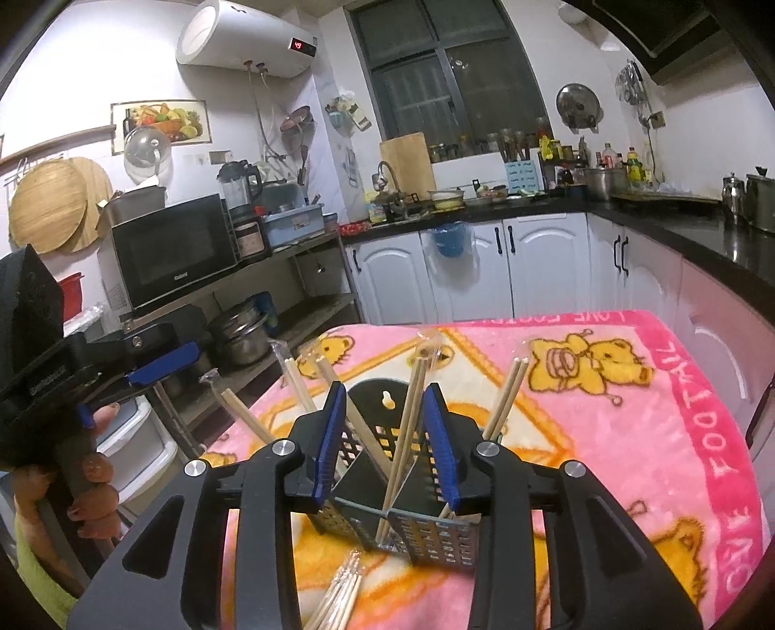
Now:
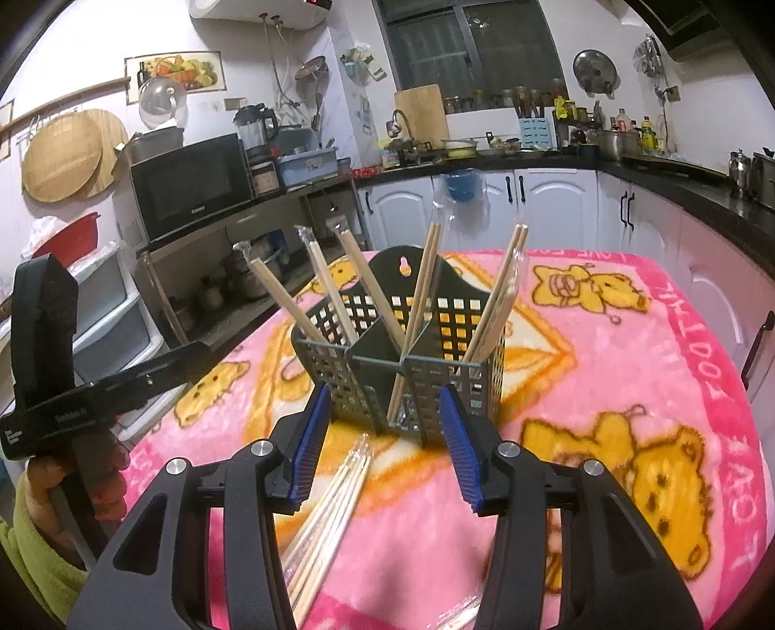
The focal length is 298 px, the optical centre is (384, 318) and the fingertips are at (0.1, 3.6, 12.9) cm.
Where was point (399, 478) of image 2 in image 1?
[390, 595]
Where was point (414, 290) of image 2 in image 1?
[400, 425]
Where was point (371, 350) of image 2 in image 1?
[355, 491]
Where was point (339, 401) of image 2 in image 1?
[326, 521]
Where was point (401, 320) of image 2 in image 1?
[386, 447]
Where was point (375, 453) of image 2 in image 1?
[365, 571]
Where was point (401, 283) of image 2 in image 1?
[385, 415]
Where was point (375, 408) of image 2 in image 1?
[362, 533]
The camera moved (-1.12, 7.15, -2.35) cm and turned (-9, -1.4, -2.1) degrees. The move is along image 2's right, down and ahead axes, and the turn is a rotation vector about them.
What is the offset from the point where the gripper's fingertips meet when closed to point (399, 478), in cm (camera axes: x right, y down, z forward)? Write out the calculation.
In image 1: (390, 595)
Lens distortion: too large to triangulate
Depth ≈ 23.0 cm
Right of the camera ≈ 1.3 cm
Down from the camera ≈ 13.7 cm
Offset = (right, down, depth) − fingertips = (1.3, 13.7, 23.0) − (0.1, 3.6, 12.9) = (1.2, 10.1, 10.1) cm
Between the fingers? no
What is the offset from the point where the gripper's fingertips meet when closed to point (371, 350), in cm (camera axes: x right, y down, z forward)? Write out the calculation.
In image 1: (355, 491)
Lens distortion: too large to triangulate
Depth ≈ 25.3 cm
Right of the camera = (x − centre x) × depth / focal length = (371 − 384) × 25.3 / 298 = -1.1 cm
Down from the camera = (y − centre y) × depth / focal length = (350 − 318) × 25.3 / 298 = 2.7 cm
Offset = (right, down, depth) − fingertips = (-1.1, 2.7, 25.3) − (0.1, 3.6, 12.9) = (-1.2, -0.9, 12.4) cm
Between the fingers? no
